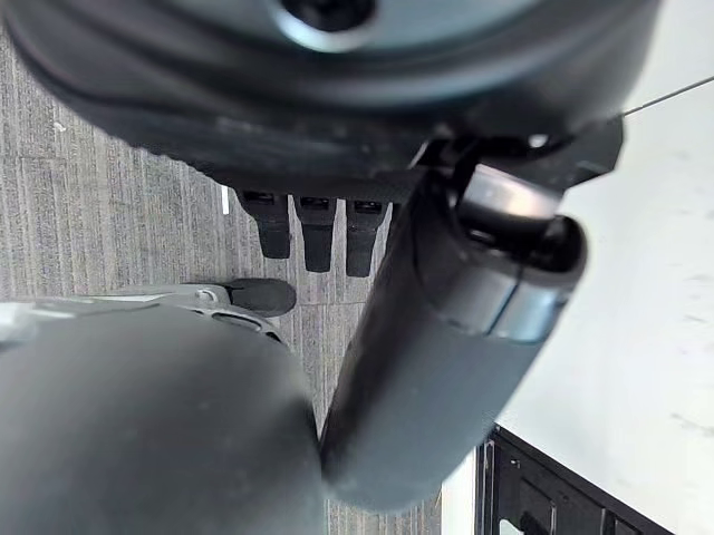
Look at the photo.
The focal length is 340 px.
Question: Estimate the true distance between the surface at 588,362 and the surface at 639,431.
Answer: About 8.2 centimeters.

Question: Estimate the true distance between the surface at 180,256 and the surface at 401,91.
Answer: About 59.3 centimeters.

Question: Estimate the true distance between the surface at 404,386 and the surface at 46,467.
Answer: About 6.0 centimeters.

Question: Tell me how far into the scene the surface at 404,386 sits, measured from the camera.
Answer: About 6.3 centimeters.

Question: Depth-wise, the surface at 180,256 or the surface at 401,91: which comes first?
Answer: The surface at 401,91.

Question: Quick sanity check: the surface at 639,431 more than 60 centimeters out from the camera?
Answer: No.

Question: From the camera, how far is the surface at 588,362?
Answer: About 40.0 centimeters.

